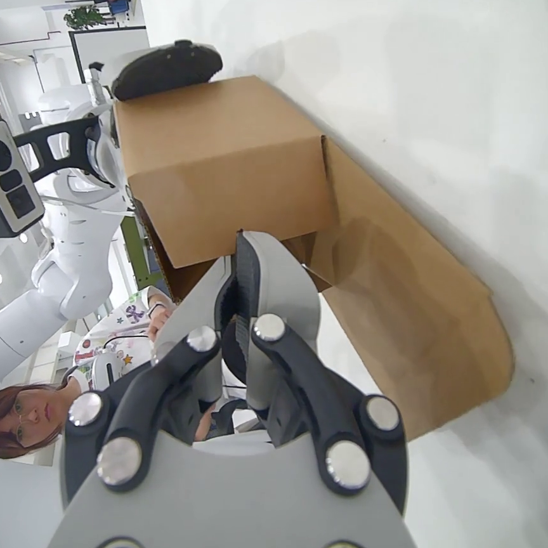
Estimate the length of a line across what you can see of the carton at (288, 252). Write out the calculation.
True span ≈ 18.9 cm
Edges: (129, 101), (460, 414)
Span in the image = √((460 - 129)² + (414 - 101)²) = 456 px
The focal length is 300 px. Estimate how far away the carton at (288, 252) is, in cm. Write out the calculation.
Depth = focal length · true span / span in the image = 300 · 18.9 / 456 = 12.4 cm
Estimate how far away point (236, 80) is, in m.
0.162
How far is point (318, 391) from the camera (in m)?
0.067
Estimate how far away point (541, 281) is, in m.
0.061
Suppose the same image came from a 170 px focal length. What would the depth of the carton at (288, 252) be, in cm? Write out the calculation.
Depth = focal length · true span / span in the image = 170 · 18.9 / 456 = 7.0 cm
